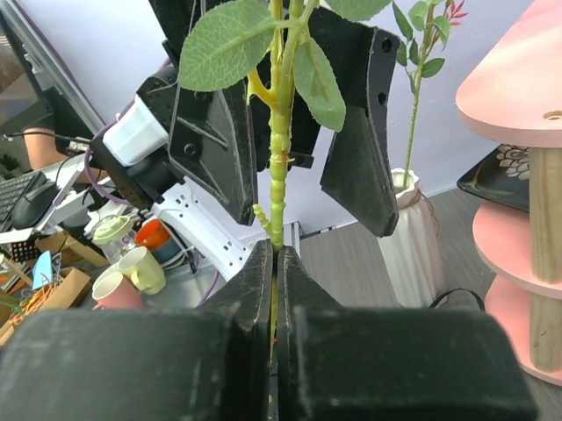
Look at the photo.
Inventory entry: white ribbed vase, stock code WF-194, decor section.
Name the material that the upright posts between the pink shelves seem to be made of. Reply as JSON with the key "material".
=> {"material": "wood"}
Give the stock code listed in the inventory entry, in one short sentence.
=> The stock code listed is WF-194.
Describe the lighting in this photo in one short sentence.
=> The scene is evenly and brightly lit, with no harsh shadows.
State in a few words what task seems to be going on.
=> Handling an artificial flower stem
I need to know which is nearer the camera, the keyboard @ 10,191 or pixel 355,49.
=> pixel 355,49
